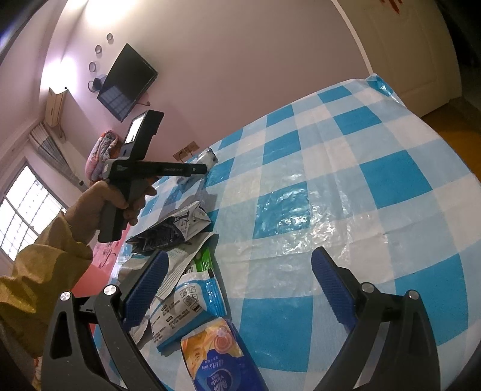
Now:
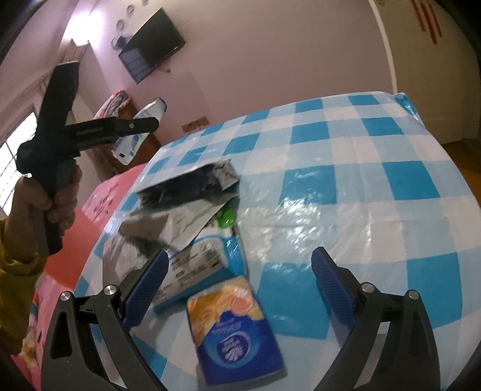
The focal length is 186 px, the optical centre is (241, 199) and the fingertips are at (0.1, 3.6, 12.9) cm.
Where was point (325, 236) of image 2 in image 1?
[301, 265]
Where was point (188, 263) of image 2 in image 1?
[173, 308]
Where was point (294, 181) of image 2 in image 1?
[267, 207]
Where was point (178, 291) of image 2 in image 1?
[171, 333]
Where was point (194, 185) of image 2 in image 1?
[165, 236]
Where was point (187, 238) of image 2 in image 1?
[169, 287]
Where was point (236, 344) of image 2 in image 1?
[221, 378]
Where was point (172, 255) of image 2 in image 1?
[160, 302]
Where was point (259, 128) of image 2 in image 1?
[234, 152]
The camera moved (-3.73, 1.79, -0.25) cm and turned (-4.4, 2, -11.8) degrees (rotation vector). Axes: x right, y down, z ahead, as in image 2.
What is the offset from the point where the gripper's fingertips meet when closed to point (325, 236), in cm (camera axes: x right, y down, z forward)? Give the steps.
Match in image 1: (301, 265)
Lens distortion: too large to triangulate
Depth by eye: about 13.5 cm
Right of the camera: about 6.7 cm
Down from the camera: about 2.9 cm
Offset = (right, down, depth) - fingertips = (6.7, 2.9, 13.5) - (0.1, 3.6, 12.9) = (6.6, -0.7, 0.6) cm
Between the fingers? no
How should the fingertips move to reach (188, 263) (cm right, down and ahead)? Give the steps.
Match in image 1: (173, 308)
Lens distortion: too large to triangulate
Depth by eye: about 13.7 cm
Right of the camera: about -4.3 cm
Down from the camera: about 5.1 cm
Offset = (right, down, depth) - fingertips = (-4.3, 5.1, 13.7) - (0.1, 3.6, 12.9) = (-4.4, 1.5, 0.8) cm
Between the fingers? maybe
